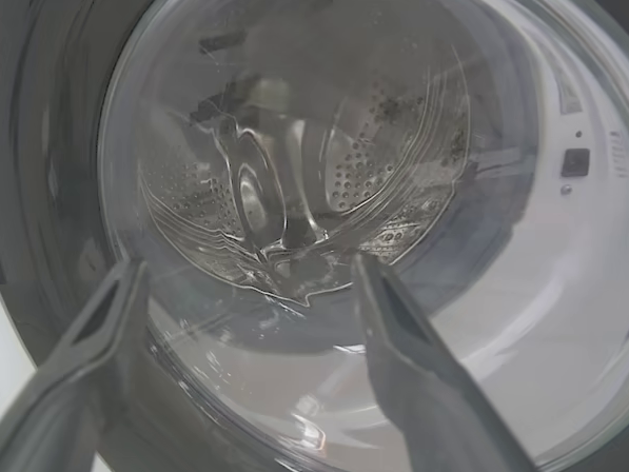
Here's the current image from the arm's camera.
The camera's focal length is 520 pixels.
Estimate the camera's range to the spot at (33, 116). (Unit: m) Tell me briefly.
Estimated at 0.307m.
Estimate the real-world distance between the spot at (1, 148) and the spot at (51, 139). (Unit: m) Tell me briefly.
0.031m
The spot at (51, 139) — depth? (Unit: m) Tell me briefly.
Its depth is about 0.317m.
